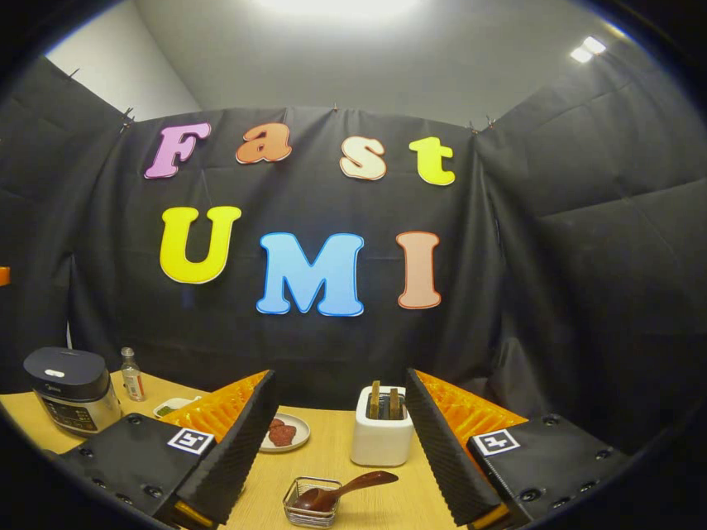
Q1. Now find how far the spot at (377,390) is from the spot at (222,230).
[A] 1312mm [B] 766mm [C] 447mm
A1. B

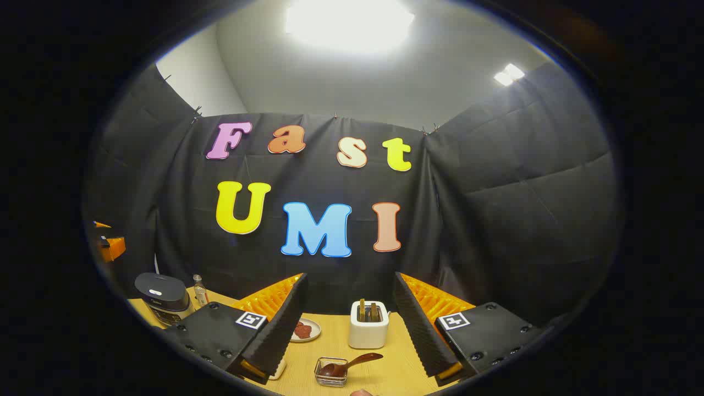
Q2. Now find how far the spot at (436,127) is from the plate at (314,332).
[A] 1612mm [B] 2551mm
A2. A

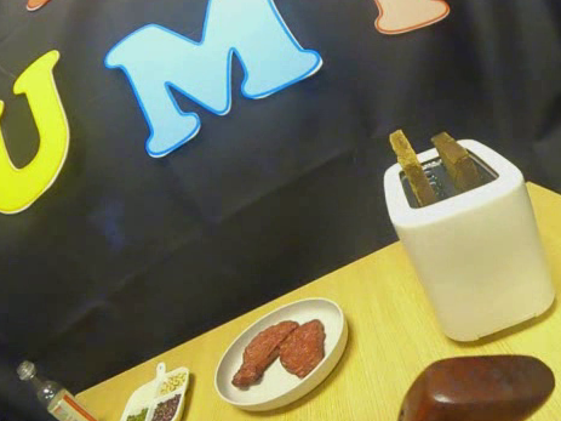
Q3. Now find how far the spot at (265,228) is from the spot at (478,85).
[A] 530mm [B] 274mm [C] 142mm [D] 1026mm
A3. A

